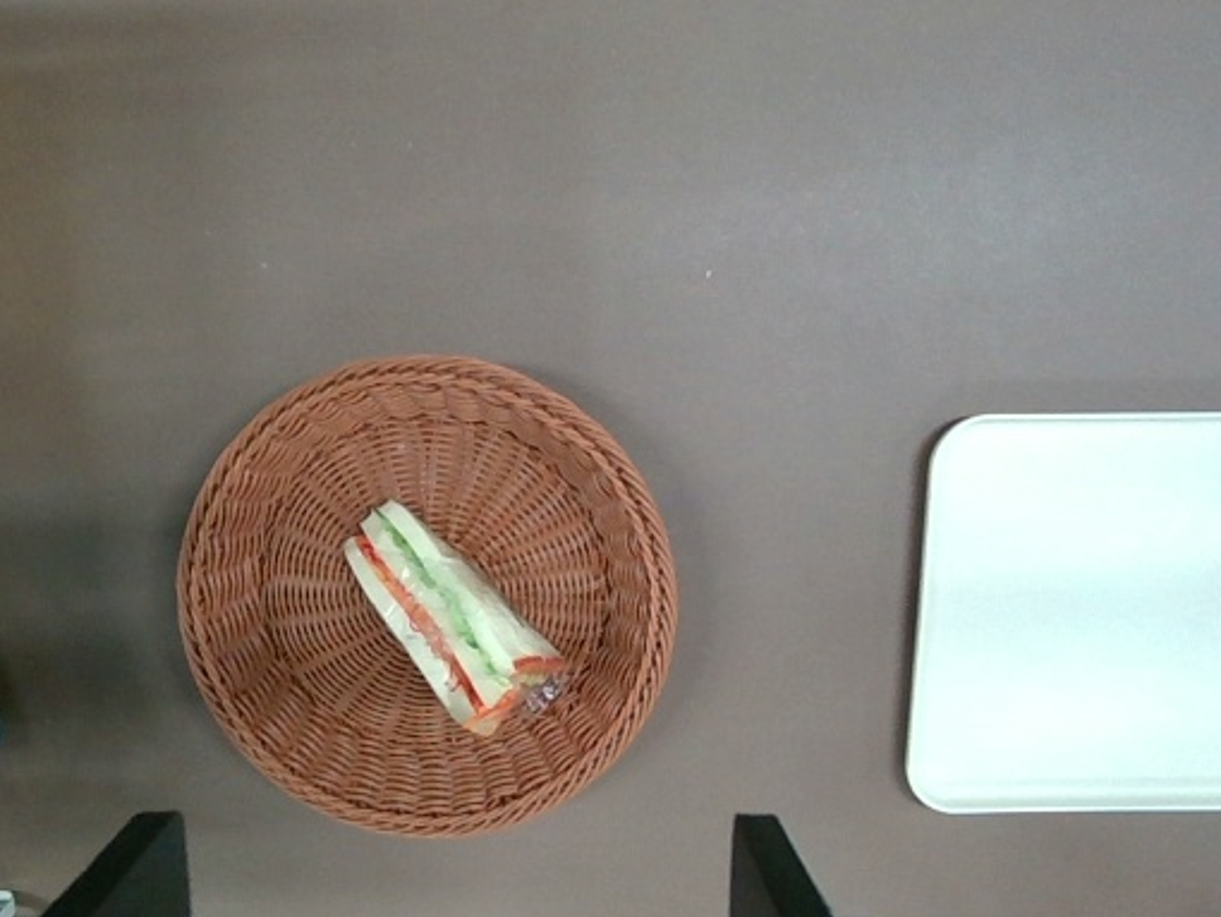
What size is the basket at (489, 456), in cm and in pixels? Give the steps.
Actual size ~ 29.2 cm
Opposite edges: (178, 596), (676, 596)
Size in the image = 676 - 178 = 498 px
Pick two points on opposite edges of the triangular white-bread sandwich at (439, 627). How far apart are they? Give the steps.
Actual size ~ 5.8 cm
Opposite edges: (412, 655), (485, 582)
Size in the image = sqrt((485 - 412)**2 + (655 - 582)**2) = 103 px
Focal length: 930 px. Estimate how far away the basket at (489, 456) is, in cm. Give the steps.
Depth = focal length * actual size / size in the image = 930 * 29.2 / 498 = 54.5 cm
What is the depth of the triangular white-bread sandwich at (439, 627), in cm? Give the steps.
Depth = focal length * actual size / size in the image = 930 * 5.8 / 103 = 52.4 cm
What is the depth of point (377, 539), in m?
0.548
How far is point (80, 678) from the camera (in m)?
0.613
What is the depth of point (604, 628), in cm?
58.3
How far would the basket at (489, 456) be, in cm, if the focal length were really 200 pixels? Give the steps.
Depth = focal length * actual size / size in the image = 200 * 29.2 / 498 = 11.7 cm
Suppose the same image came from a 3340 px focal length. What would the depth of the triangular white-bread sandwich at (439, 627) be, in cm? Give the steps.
Depth = focal length * actual size / size in the image = 3340 * 5.8 / 103 = 188.1 cm
